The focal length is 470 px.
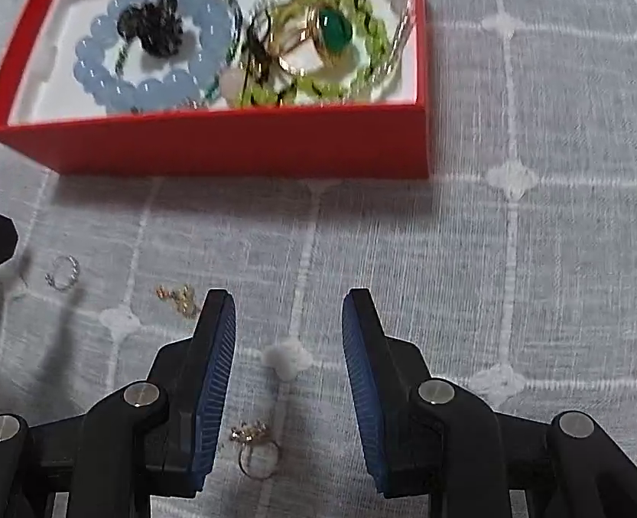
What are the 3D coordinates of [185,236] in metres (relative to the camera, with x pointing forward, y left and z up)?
(0.185, 0.054, 0.008)

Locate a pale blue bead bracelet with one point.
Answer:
[107,66]

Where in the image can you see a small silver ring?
(63, 274)

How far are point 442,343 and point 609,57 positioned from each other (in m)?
0.14

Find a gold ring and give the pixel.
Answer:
(256,448)

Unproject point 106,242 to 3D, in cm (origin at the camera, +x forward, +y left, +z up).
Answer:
(19.4, 9.3, 0.5)

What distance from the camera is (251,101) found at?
0.470 feet

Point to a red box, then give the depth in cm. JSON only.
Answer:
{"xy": [229, 146], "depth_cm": 15.5}

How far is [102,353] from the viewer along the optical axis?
18.1cm

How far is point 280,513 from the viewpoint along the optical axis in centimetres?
15.0

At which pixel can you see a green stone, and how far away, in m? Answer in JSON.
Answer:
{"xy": [333, 31], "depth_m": 0.135}

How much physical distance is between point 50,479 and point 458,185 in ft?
0.49

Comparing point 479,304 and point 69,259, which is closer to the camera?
point 479,304

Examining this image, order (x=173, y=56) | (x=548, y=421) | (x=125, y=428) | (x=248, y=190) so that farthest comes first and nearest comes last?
1. (x=248, y=190)
2. (x=173, y=56)
3. (x=548, y=421)
4. (x=125, y=428)

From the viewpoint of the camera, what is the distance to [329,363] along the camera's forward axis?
0.528 ft

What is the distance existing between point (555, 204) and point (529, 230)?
0.55 inches

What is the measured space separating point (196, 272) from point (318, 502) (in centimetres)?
9.9

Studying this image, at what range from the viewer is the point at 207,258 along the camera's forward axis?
0.594ft

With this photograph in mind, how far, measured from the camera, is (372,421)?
8.4cm

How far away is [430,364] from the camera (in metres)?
0.15

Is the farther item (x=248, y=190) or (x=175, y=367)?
(x=248, y=190)

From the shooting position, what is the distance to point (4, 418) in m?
0.07
